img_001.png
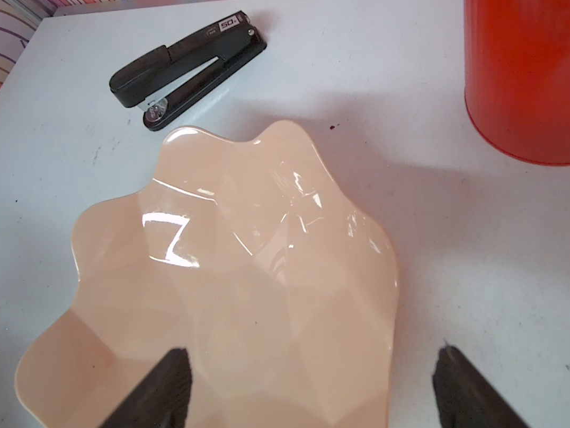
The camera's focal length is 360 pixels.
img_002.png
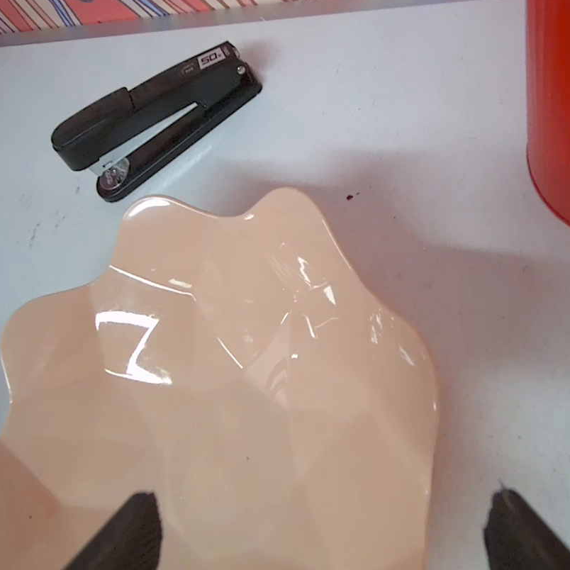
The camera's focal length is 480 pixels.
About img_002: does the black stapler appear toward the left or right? left
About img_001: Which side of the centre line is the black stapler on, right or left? left
